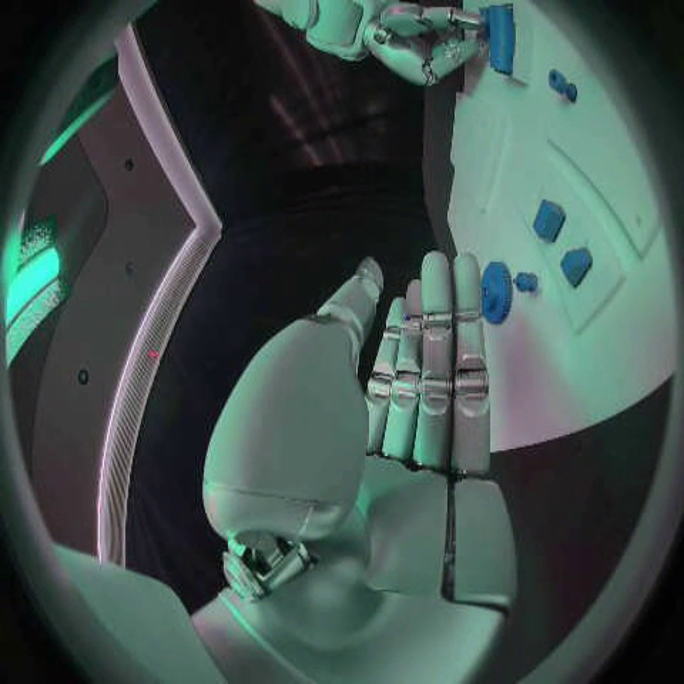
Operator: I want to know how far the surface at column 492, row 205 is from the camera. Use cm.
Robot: 17.1 cm
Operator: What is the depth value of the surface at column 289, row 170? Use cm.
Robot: 95.0 cm
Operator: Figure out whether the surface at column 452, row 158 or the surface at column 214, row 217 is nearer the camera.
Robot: The surface at column 452, row 158
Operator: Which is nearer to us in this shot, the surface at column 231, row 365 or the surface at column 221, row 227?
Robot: The surface at column 231, row 365
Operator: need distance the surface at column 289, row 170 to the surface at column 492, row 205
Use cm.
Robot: 115.1 cm
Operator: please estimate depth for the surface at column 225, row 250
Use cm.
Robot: 118.3 cm
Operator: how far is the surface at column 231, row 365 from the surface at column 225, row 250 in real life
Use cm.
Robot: 81.9 cm
